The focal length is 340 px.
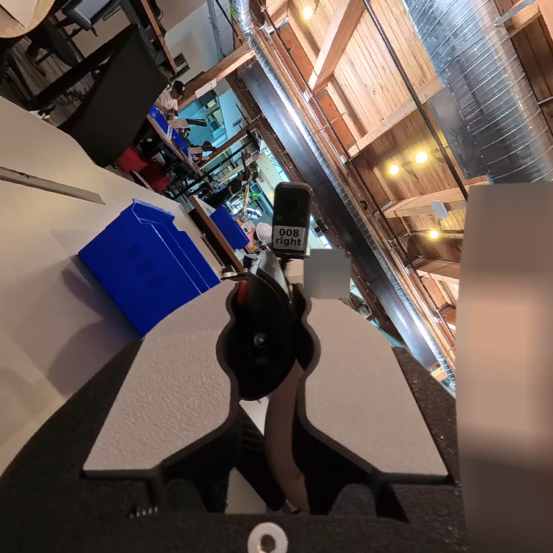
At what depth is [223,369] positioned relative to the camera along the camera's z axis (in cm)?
8.3

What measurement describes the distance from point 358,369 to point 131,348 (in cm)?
6.0

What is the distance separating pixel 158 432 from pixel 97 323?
35.5 cm

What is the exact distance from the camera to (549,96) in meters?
2.84

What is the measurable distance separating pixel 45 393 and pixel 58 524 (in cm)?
24.8

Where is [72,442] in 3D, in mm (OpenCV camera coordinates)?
(-40, 33, 63)

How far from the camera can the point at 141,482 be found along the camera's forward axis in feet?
0.19

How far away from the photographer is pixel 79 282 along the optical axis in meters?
0.39

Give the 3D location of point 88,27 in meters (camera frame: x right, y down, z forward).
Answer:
(-0.463, -0.604, 0.893)

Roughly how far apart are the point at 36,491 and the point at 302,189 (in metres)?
0.38

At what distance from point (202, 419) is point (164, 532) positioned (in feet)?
0.08

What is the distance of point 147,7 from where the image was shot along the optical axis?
211.7 cm

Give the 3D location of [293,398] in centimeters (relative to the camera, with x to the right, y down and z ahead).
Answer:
(2.5, 17.5, 46.4)

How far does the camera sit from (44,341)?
0.924 ft

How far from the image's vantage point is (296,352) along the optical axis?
11.0 centimetres

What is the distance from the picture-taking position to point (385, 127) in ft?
14.92

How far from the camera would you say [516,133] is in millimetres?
2293
